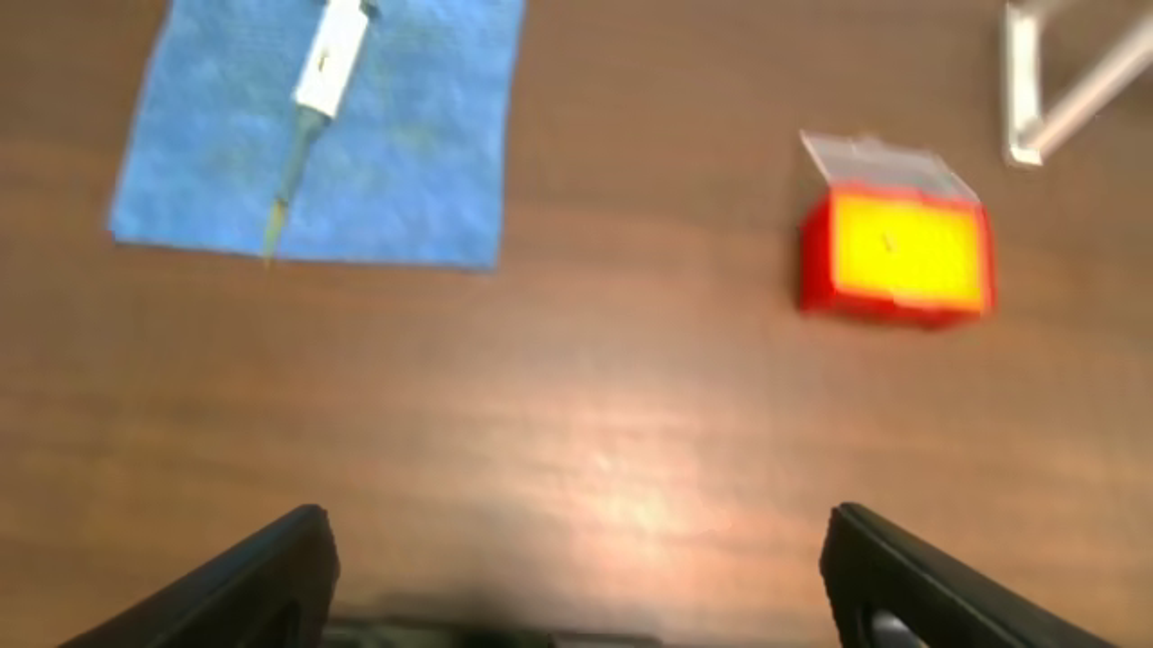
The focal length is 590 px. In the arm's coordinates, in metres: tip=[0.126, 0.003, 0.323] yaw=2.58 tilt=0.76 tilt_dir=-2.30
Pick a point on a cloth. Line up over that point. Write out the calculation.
Cloth: at (399, 164)
Spot straight below the gripper: (521, 503)
Offset right in the picture ≈ -0.112 m
Offset up in the picture ≈ 0.258 m
Picture right, in the arm's axes = (cos(yaw), sin(yaw)) = (cos(2.58), sin(2.58)) = (-0.846, 0.533)
Picture up, in the arm's axes = (-sin(yaw), cos(yaw)) = (-0.533, -0.846)
Move = offset right × picture right + offset up × picture up = -0.112 × (-0.846, 0.533) + 0.258 × (-0.533, -0.846) = (-0.043, -0.278) m
New position = tip + move = (0.126, 0.003) + (-0.043, -0.278) = (0.083, -0.275) m
Length of the move = √((-0.043)² + (-0.278)²) = 0.281 m
Already lined up (within 0.02 m)? 0.281 ≥ 0.02, so no
